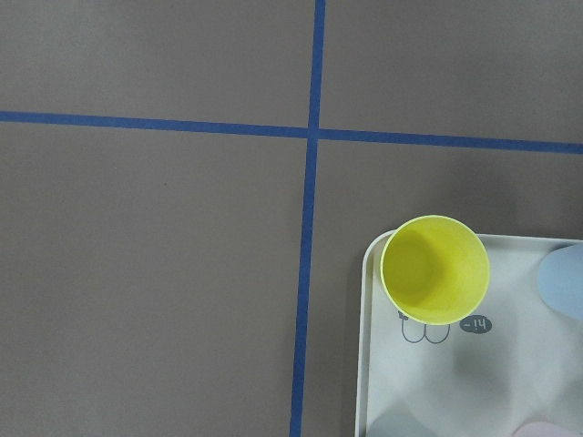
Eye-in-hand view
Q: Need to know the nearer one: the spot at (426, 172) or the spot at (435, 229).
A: the spot at (435, 229)
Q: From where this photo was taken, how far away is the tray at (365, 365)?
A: about 0.369 m
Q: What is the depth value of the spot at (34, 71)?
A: about 0.394 m
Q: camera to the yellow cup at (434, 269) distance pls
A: about 0.369 m
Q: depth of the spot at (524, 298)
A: about 0.372 m
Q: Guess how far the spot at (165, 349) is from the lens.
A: about 0.372 m
